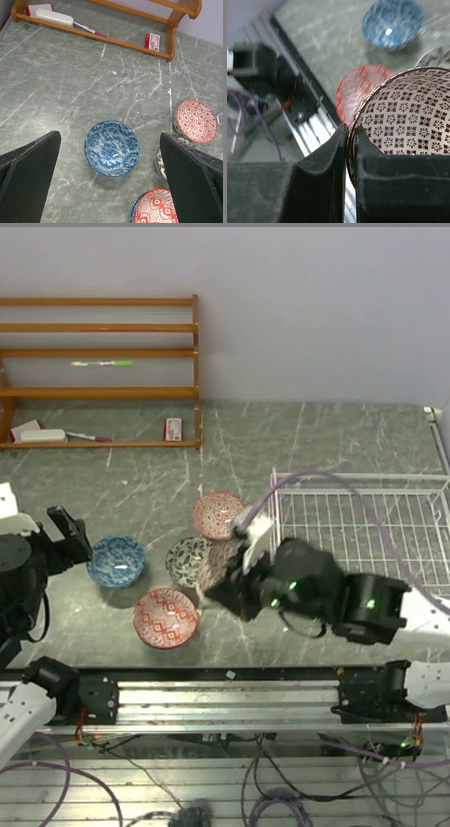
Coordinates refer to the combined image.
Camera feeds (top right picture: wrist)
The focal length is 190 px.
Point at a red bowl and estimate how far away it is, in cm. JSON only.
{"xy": [364, 85], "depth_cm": 36.4}
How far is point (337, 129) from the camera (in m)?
0.129
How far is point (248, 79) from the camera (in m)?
0.333
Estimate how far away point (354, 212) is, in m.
0.073
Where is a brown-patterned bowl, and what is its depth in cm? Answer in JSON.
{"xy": [419, 117], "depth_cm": 19.4}
